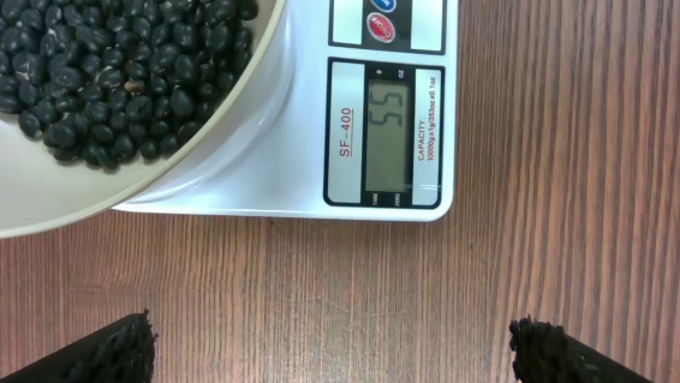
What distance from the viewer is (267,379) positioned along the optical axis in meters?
0.197

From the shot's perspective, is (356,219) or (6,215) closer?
(6,215)

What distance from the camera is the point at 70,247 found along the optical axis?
0.200 metres

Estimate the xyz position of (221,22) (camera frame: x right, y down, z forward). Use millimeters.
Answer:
(-44, -63, 147)

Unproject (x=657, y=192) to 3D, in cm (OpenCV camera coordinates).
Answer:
(16.5, 0.1, 19.9)

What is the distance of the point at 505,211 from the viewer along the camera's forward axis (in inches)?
7.84

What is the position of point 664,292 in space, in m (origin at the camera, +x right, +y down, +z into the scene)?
(0.169, 0.052, 0.197)

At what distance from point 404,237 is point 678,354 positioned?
155mm

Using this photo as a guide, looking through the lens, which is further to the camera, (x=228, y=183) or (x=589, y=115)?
(x=589, y=115)

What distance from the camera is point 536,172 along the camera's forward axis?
199 mm

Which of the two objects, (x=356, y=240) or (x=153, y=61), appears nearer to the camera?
(x=153, y=61)

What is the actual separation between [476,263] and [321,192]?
0.089 m

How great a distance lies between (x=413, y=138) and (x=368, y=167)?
2.6cm

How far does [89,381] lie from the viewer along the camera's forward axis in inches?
2.85

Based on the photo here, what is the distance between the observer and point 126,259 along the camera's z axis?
20.0 centimetres

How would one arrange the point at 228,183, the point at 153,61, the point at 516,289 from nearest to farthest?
the point at 153,61 < the point at 228,183 < the point at 516,289

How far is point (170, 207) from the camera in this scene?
17.6cm

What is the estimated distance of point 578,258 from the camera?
0.650 ft

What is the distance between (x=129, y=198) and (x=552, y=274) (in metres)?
0.195

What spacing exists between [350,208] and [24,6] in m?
0.150

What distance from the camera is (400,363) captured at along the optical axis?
197 mm

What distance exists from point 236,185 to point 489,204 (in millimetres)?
126

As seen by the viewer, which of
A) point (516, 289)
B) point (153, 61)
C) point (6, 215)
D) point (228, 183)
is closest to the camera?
point (6, 215)
